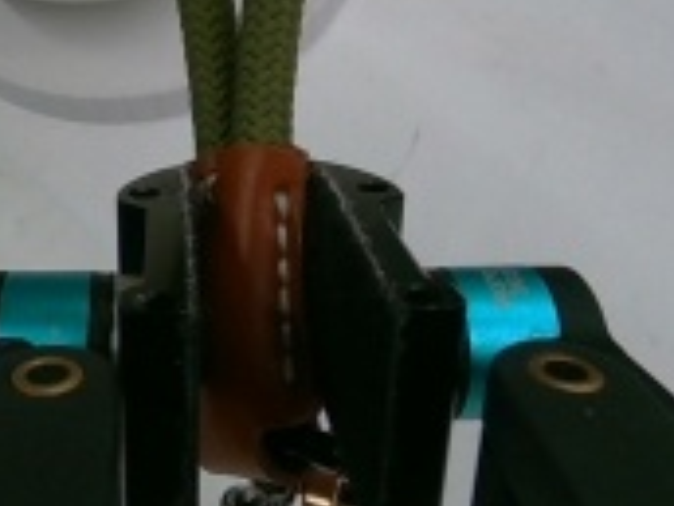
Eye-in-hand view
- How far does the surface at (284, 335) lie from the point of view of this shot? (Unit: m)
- ~0.094 metres
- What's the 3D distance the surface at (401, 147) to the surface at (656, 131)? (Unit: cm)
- ~7.9 centimetres
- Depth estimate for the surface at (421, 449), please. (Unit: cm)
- ~8.1 centimetres
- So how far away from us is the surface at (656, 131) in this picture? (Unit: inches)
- ~11.4 inches
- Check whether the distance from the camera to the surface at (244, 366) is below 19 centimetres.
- yes
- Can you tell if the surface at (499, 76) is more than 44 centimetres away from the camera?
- no
